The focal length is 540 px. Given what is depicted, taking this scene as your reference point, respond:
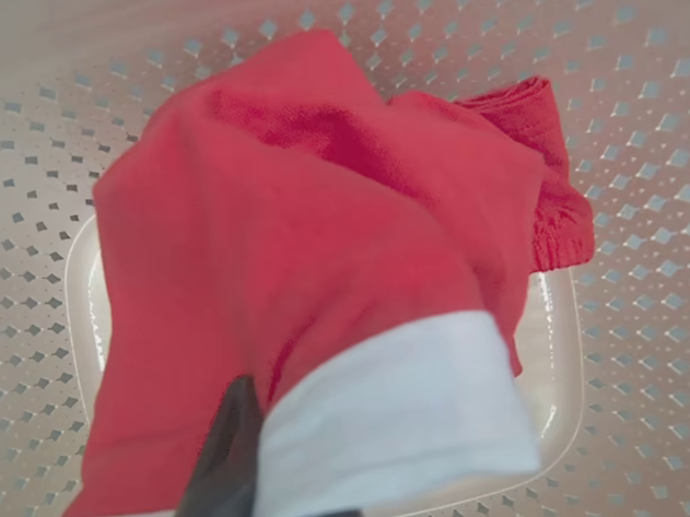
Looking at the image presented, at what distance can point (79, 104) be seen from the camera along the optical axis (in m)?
0.17

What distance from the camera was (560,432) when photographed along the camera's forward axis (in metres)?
0.23

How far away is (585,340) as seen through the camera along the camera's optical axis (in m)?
0.23

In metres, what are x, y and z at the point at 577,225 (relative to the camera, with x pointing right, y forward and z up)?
(0.084, 0.210, 0.011)

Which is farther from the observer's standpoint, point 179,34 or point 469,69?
point 469,69

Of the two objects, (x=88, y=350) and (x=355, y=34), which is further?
(x=88, y=350)

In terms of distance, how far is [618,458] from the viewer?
0.21 meters

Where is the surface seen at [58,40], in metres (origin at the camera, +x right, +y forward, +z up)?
(-0.076, 0.136, 0.058)

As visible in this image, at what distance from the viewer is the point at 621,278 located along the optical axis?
0.21m

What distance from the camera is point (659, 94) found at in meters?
0.18

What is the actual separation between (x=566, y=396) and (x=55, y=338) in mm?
222

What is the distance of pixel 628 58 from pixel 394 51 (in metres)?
0.07

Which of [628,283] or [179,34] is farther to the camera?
[628,283]

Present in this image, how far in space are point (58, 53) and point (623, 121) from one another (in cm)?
17.7

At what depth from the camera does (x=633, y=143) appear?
0.19 m

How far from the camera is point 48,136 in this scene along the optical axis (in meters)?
0.17

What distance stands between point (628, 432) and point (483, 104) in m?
0.13
